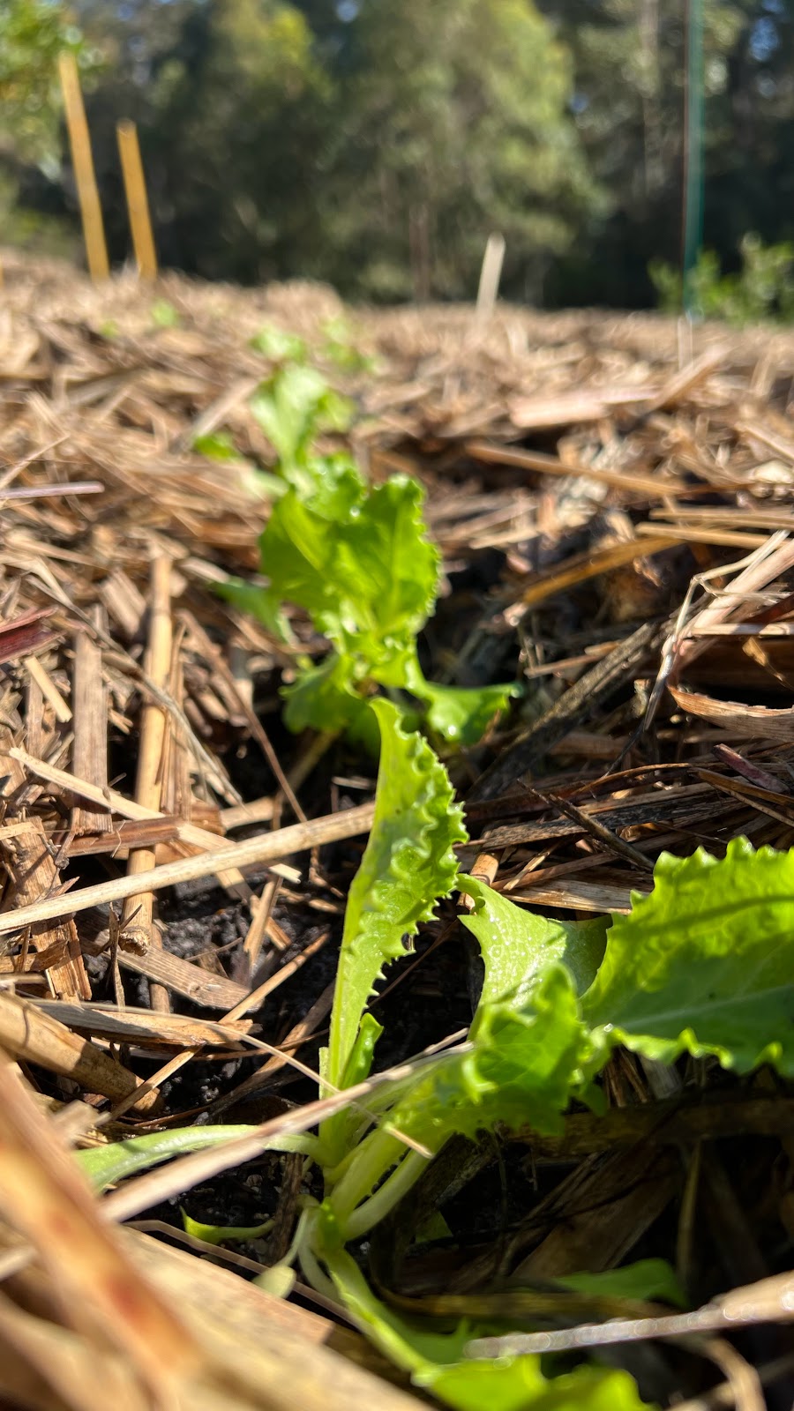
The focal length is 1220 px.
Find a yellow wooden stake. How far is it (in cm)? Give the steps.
Position in the image: (84, 169)
Opposite edges: (63, 54), (101, 277)
Size in the image = √((101 - 63)² + (277 - 54)²) = 226 px
Physical size ≈ 40.0 cm
Depth = focal length × physical size / size in the image = 1220 × 40.0 / 226 = 215.9 cm
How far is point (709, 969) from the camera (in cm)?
33.9
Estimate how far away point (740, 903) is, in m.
0.334
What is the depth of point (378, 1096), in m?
0.339
